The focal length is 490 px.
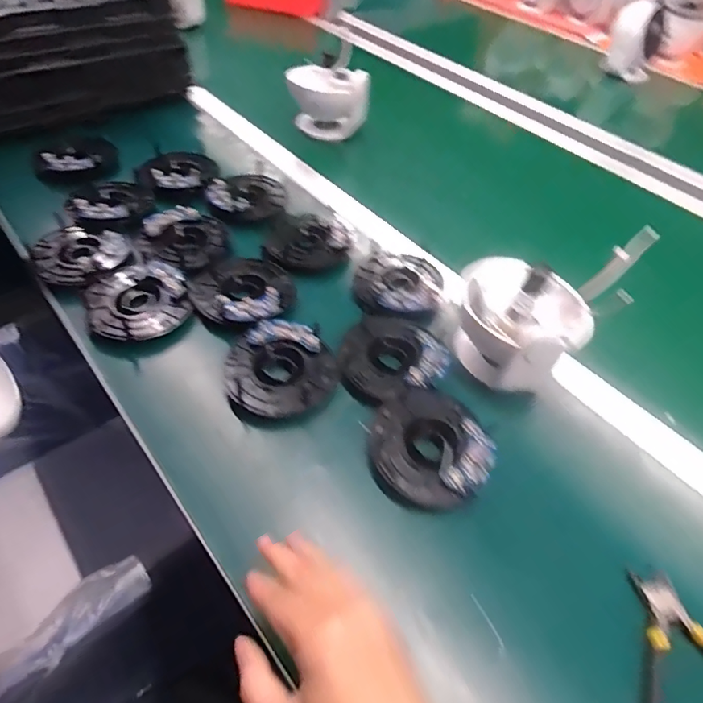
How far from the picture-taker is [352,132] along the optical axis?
2.568ft

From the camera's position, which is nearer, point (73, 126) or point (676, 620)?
point (676, 620)

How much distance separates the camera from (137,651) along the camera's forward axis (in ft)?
1.601

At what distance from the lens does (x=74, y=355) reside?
2.298 feet

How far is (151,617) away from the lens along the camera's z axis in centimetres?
50.3

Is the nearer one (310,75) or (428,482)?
(428,482)

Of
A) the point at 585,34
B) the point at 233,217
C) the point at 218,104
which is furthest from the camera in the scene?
the point at 585,34

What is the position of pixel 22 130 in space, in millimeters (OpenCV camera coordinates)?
(-458, -308, 678)

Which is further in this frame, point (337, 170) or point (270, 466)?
point (337, 170)

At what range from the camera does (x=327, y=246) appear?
1.905 ft

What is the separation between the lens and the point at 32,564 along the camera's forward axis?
685 mm

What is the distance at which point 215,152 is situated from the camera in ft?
2.474

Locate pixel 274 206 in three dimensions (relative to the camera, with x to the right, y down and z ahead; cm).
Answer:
(-9.6, -18.3, 61.8)

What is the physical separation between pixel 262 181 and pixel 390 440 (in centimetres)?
40.9

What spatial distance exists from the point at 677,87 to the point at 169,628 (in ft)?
4.967

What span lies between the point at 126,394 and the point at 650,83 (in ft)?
4.466

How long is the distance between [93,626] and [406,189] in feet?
2.523

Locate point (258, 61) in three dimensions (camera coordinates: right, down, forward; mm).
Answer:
(-173, -541, 909)

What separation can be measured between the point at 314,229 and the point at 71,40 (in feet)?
1.435

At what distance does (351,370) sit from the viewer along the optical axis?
46.9 centimetres

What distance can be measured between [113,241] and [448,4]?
1417 mm

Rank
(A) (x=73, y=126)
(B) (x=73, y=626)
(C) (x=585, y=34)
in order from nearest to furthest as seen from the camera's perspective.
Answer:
(B) (x=73, y=626) → (A) (x=73, y=126) → (C) (x=585, y=34)

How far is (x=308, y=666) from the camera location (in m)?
0.225
